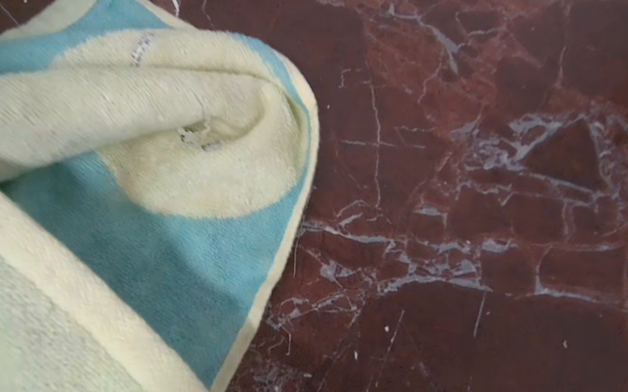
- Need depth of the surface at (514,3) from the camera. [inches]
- Around 10.6 in
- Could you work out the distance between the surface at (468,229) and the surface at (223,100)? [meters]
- Around 0.133 m
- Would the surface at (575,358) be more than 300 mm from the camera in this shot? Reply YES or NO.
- NO
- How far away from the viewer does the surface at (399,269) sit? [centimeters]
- Around 20.8 cm
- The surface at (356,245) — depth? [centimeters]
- Around 20.8 cm
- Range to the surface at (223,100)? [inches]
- Around 7.3 in
